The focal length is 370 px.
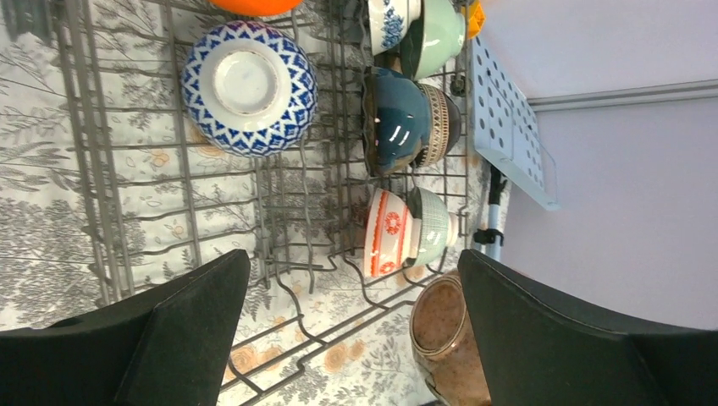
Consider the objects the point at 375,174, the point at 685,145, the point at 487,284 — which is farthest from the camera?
the point at 685,145

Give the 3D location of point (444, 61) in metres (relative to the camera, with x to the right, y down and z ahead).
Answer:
(0.105, -0.182, 0.454)

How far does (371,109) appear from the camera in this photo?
36.7 cm

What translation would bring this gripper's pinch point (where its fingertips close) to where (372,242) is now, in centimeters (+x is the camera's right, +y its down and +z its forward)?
(1.5, 2.1, 26.0)

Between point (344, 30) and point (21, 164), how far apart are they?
34.7cm

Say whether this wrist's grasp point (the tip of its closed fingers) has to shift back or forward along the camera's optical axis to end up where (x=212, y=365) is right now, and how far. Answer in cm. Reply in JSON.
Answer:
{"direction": "back", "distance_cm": 3.8}

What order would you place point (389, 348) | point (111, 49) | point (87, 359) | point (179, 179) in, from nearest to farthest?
point (87, 359)
point (111, 49)
point (179, 179)
point (389, 348)

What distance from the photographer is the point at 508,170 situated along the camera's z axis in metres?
0.645

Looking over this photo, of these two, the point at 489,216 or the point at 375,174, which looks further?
the point at 489,216

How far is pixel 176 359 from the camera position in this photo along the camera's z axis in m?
0.090

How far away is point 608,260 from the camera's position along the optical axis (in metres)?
0.783

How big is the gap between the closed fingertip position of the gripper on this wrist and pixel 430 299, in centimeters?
15.3

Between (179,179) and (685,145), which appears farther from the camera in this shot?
(685,145)

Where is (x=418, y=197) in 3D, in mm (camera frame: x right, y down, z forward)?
(75, -12, 473)

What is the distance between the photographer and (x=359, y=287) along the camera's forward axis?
51.0 centimetres

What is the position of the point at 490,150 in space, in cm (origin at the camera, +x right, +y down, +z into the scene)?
(20.8, -9.0, 58.1)

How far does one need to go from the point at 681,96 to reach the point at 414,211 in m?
0.688

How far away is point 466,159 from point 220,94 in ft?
1.580

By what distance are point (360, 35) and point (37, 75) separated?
318 millimetres

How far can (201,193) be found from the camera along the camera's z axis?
0.338 meters

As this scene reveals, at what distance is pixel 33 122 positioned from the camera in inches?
9.80

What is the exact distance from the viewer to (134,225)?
0.299 metres

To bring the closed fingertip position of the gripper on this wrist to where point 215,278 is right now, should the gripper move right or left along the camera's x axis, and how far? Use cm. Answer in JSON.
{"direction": "left", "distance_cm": 4.3}

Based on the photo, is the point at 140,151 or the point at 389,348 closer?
the point at 140,151

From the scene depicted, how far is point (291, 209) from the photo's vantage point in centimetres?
41.3

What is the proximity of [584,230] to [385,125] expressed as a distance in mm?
679

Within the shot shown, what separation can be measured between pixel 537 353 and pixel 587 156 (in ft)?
2.995
